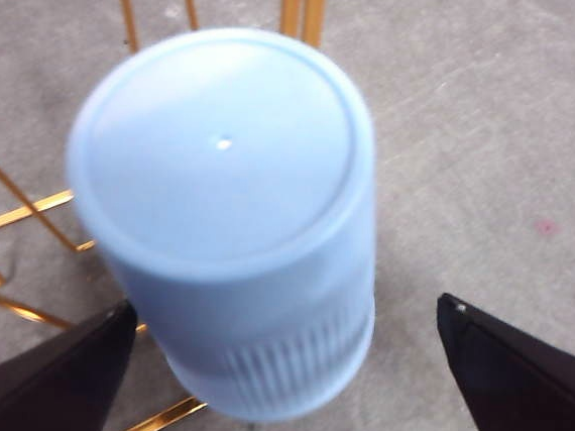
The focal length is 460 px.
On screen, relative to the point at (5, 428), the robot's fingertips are higher.
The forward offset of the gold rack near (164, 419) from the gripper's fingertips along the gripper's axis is 39 millimetres.
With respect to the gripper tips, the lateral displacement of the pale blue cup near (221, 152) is 12 millimetres left.
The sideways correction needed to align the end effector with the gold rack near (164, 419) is 52 millimetres left.
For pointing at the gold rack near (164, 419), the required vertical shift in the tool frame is down.
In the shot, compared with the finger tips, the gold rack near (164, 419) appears lower.
